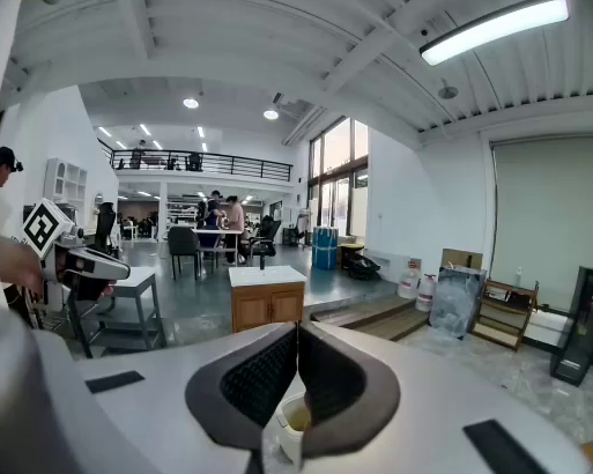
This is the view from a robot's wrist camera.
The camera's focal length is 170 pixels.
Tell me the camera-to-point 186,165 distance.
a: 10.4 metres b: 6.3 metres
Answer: b
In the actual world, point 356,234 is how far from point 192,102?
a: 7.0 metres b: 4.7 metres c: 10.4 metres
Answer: a
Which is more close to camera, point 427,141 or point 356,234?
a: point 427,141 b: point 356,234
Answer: a
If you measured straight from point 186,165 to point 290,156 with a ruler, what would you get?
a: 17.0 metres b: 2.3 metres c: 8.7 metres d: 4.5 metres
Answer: d
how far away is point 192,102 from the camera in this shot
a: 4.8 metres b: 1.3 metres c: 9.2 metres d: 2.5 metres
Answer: a
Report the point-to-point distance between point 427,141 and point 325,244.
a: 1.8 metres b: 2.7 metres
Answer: b
